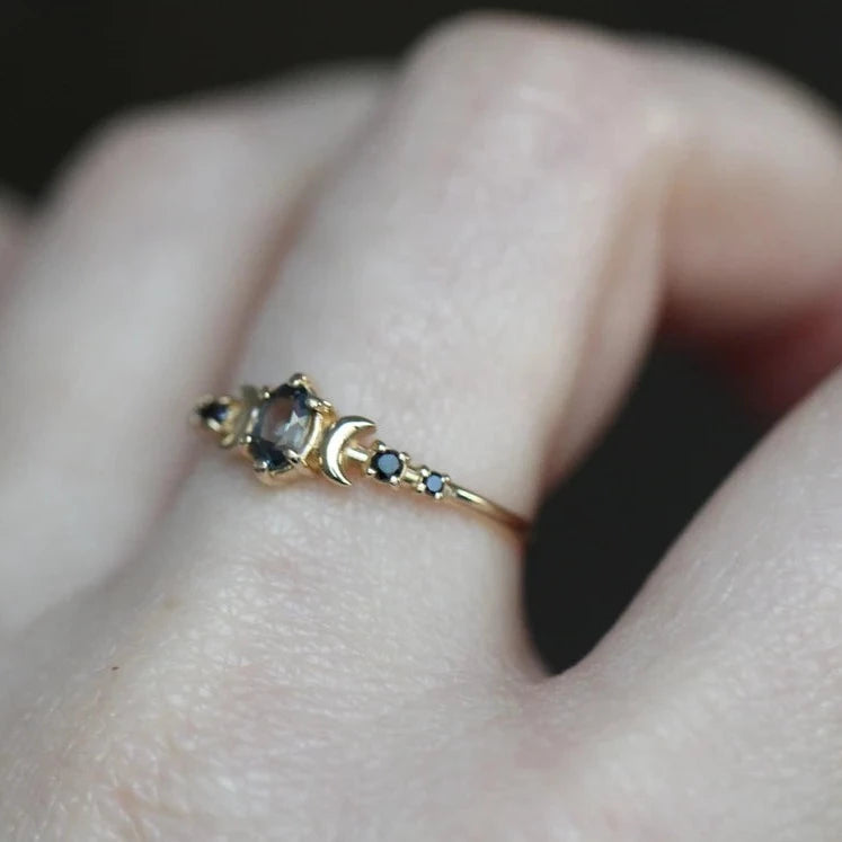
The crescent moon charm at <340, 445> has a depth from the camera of 3 in.
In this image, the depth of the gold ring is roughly 3 in.
